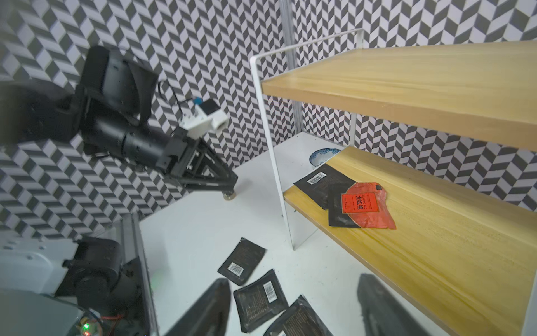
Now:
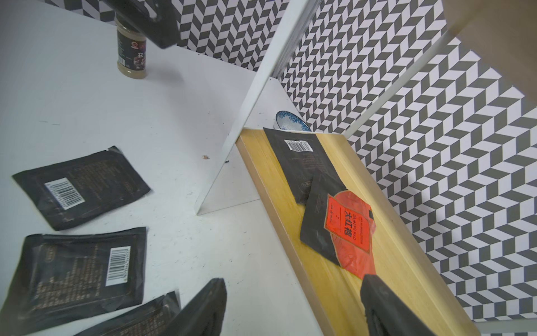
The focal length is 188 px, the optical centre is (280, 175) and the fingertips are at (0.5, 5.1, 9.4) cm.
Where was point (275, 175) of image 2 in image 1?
[308, 203]
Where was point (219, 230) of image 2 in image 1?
[309, 253]
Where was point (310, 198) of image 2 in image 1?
[329, 202]
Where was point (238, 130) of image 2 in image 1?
[281, 195]
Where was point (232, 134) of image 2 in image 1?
[281, 198]
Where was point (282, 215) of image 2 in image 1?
[318, 219]
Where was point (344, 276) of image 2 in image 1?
[366, 231]
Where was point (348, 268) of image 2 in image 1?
[367, 226]
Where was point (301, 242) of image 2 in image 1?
[332, 227]
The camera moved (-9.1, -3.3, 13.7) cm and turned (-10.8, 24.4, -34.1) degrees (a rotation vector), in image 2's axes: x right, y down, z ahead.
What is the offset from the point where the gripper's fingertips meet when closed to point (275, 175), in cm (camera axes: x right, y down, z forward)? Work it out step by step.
In image 1: (308, 203)
Lens distortion: small
Corrected for the turn = (308, 203) rotated by (10.8, -24.4, 34.1) degrees = (220, 156)
Disparity in x = 220 - 275 = -55 px
Pixels from centre = 220 - 280 = -60 px
Depth = (focal length × move right - pixels from centre × move ahead) / disparity = (188 × (-9.1) - (-60) × 13.7) / (-55) = (-1710.8 - (-822)) / (-55) = -888.8 / (-55) = 16.2 cm
Right of the camera = (x - centre x) × depth / focal length = (275 - 280) × 16.2 / 188 = -0.4 cm
Down from the camera = (y - centre y) × depth / focal length = (175 - 175) × 16.2 / 188 = 0.0 cm
From the fingertips = (right, down, depth) - fingertips = (-0.4, 0.0, 16.2) - (0.5, 5.1, 9.4) = (-0.9, -5.1, 6.8) cm
Would the fingertips close on that exact spot? no
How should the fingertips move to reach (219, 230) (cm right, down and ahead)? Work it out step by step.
In image 1: (309, 253)
Lens distortion: small, but non-square pixels can throw off triangulation
Depth ≈ 28.9 cm
Right of the camera ≈ -9.4 cm
Down from the camera ≈ 7.9 cm
From the fingertips = (right, down, depth) - fingertips = (-9.4, 7.9, 28.9) - (0.5, 5.1, 9.4) = (-9.9, 2.8, 19.5) cm
Would the fingertips close on that exact spot? no
